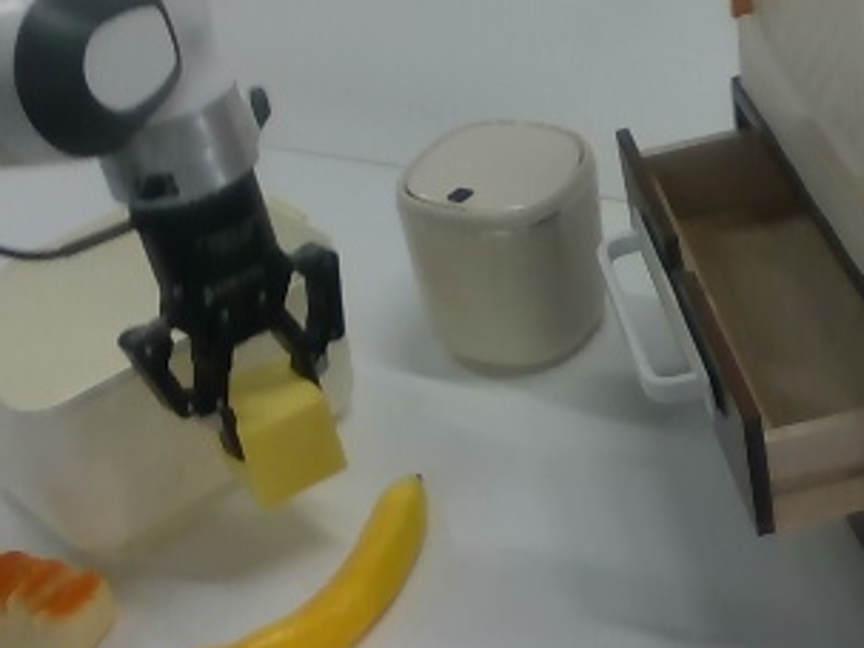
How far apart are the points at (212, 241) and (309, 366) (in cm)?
12.4
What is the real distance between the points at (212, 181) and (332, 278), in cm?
12.3
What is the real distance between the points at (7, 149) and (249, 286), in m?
0.20
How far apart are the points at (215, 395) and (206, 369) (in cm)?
1.6
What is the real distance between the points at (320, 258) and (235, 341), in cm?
7.2
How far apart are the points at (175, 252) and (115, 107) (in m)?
0.14
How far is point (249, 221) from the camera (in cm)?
99.4
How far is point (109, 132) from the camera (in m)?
0.87
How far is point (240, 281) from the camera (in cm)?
102.5
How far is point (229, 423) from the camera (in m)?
1.04
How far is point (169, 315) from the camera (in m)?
1.01
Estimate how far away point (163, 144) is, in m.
0.95
